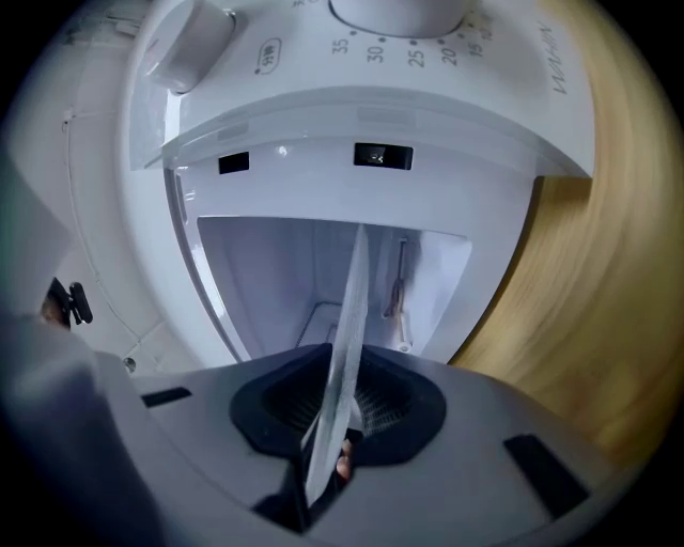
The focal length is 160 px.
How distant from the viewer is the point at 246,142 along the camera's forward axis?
2.40 inches

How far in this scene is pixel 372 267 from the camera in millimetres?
362

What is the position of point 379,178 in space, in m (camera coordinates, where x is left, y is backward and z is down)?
(-0.016, -0.062, -0.038)

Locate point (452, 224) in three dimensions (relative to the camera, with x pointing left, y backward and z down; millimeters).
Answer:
(-52, -65, -20)

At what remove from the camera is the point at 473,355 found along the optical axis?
0.096 meters

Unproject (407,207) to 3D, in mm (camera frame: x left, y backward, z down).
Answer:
(-29, -66, -27)

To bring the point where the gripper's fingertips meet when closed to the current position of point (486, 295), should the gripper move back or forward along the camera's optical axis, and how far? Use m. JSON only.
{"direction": "back", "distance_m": 0.030}

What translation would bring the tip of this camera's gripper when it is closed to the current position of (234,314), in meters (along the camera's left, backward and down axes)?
(0.102, -0.038, -0.006)

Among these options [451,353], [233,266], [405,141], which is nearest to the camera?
[405,141]

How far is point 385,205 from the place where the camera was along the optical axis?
2.66 inches

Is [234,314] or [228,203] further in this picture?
[234,314]

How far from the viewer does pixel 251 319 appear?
0.173 meters

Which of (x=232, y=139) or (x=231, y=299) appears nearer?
(x=232, y=139)

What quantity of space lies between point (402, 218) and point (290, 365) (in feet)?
0.302

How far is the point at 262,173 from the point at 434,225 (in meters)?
0.087

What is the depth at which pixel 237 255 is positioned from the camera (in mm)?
139

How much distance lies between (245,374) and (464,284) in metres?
0.121

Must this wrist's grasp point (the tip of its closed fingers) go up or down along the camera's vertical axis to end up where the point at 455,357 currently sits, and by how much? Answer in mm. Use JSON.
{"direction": "down", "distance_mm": 26}

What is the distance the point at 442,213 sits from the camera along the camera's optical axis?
0.208 ft

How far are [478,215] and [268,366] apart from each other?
0.411ft

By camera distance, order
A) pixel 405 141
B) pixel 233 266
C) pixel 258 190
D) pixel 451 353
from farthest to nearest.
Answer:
pixel 233 266 → pixel 451 353 → pixel 258 190 → pixel 405 141

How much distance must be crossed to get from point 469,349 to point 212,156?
0.223 m

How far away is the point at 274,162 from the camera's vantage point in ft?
0.217

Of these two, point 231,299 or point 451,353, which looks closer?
point 451,353

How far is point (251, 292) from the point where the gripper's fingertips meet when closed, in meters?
0.116

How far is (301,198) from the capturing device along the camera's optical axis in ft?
0.239

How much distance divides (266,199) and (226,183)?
30mm
